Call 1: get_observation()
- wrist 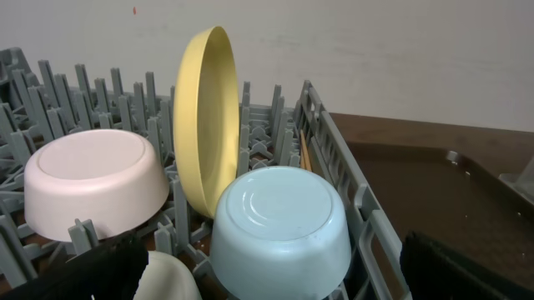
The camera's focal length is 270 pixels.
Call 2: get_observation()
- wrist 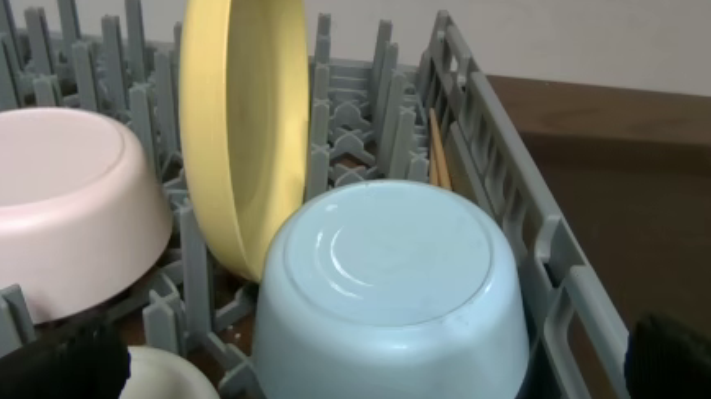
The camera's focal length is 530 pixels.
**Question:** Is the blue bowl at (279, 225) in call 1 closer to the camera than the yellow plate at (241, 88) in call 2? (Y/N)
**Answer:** Y

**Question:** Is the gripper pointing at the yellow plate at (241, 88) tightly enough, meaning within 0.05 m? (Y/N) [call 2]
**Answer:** N

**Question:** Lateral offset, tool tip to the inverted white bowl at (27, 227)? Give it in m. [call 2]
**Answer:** 0.134 m left

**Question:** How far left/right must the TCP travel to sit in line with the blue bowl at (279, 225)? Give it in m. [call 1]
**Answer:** 0.008 m right

